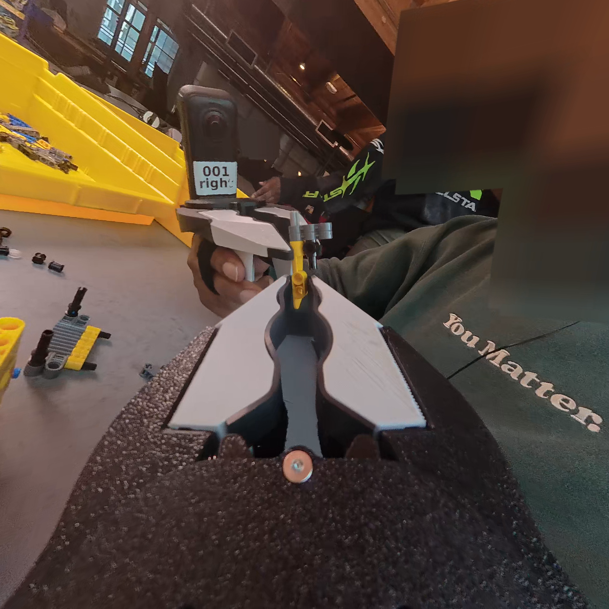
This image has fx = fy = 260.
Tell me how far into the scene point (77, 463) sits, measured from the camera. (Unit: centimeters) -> 13.0 centimeters.
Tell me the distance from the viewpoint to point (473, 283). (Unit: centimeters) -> It's about 27.2 centimeters away.
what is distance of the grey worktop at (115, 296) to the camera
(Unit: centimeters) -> Roughly 23.7 centimeters from the viewpoint.
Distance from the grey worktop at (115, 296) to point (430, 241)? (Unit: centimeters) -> ~36.1 centimeters
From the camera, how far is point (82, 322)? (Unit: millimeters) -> About 186 millimeters.
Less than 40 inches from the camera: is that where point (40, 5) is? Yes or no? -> No
